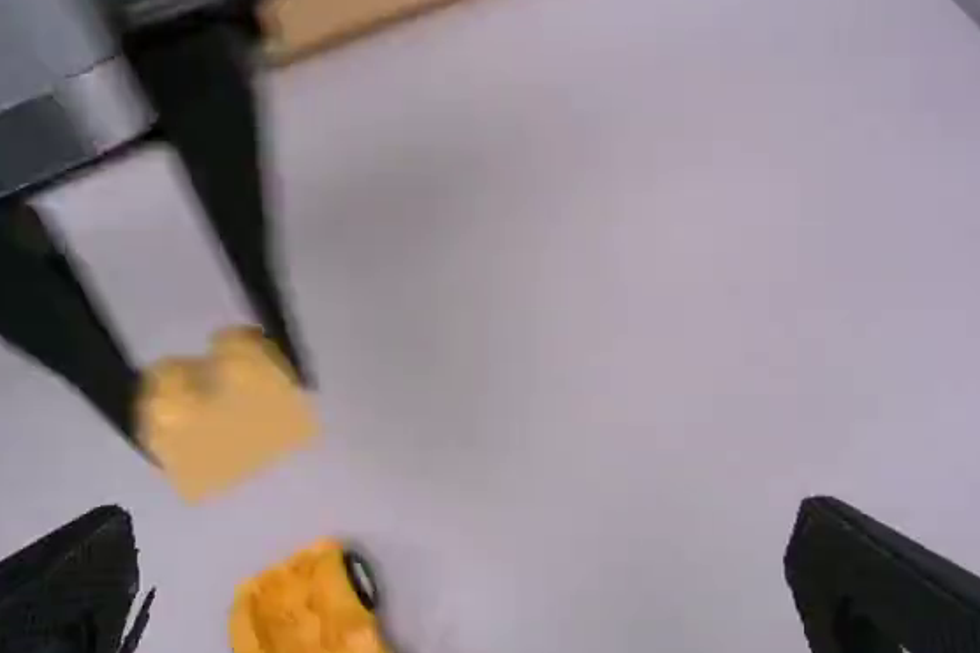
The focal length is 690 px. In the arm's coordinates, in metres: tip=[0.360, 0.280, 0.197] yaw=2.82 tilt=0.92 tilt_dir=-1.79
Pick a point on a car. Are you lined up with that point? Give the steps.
Car: at (305, 629)
Where the gripper would land if it went straight down: (547, 602)
Offset right in the picture ≈ -0.103 m
Offset up in the picture ≈ -0.010 m
Picture right, in the arm's axes = (cos(yaw), sin(yaw)) = (cos(2.82), sin(2.82)) = (-0.949, 0.316)
Picture up, in the arm's axes = (-sin(yaw), cos(yaw)) = (-0.316, -0.949)
Move = offset right × picture right + offset up × picture up = -0.103 × (-0.949, 0.316) + (-0.010) × (-0.316, -0.949) = (0.101, -0.023) m
Goal = tip + move = (0.360, 0.280) + (0.101, -0.023) = (0.461, 0.257) m
Length of the move = √(0.101² + (-0.023)²) = 0.104 m
Lined up (within 0.02 m)? 0.104 ≥ 0.02, so no
